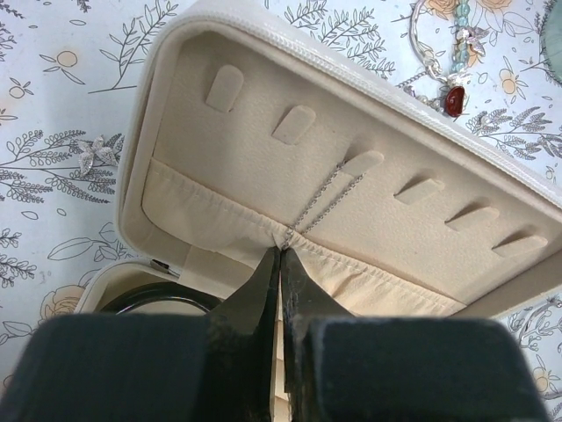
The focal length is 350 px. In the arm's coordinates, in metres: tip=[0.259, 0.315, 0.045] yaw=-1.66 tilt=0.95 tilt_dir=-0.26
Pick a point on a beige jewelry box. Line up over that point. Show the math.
Beige jewelry box: at (428, 223)
Spot straight below the gripper: (267, 253)
Gap right in the image ≈ 0.046 m
Gap up in the image ≈ 0.014 m
Image right, in the arm's axes = (cos(yaw), sin(yaw)) = (cos(-1.66), sin(-1.66)) = (-0.089, -0.996)
Image up, in the arm's axes = (-sin(yaw), cos(yaw)) = (0.996, -0.089)
Move = gap right * image right + gap up * image up = 0.046 * (-0.089, -0.996) + 0.014 * (0.996, -0.089) = (0.010, -0.047) m
Target = tip + move = (0.259, 0.315) + (0.010, -0.047) = (0.269, 0.268) m
Distance to move = sqrt(0.010^2 + (-0.047)^2) = 0.048 m
Already lined up (within 0.02 m)? 0.048 >= 0.02, so no
